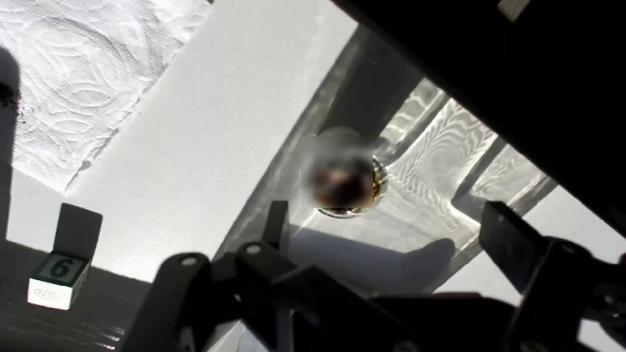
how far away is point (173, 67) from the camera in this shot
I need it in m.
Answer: about 0.215 m
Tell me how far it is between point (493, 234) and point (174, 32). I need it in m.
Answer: about 0.194 m
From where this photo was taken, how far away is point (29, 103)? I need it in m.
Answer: about 0.222 m
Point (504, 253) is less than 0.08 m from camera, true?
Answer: nope
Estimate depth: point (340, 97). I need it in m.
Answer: about 0.230 m
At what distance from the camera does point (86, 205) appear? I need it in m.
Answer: about 0.268 m
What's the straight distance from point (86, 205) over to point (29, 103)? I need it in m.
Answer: about 0.082 m
